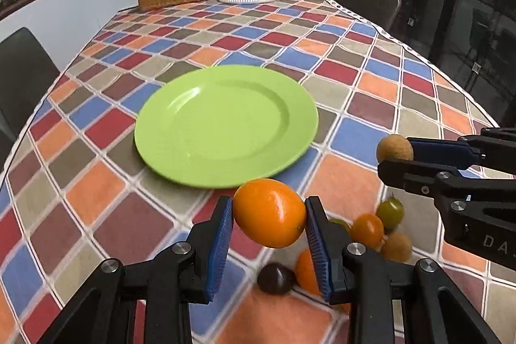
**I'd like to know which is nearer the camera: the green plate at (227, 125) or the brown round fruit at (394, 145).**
the brown round fruit

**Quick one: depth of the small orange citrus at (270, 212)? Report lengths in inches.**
4.1 inches

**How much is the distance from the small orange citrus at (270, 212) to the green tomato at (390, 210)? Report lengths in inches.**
5.5 inches

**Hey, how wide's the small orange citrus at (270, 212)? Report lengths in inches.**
1.4 inches

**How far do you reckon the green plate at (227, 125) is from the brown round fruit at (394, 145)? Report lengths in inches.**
7.7 inches

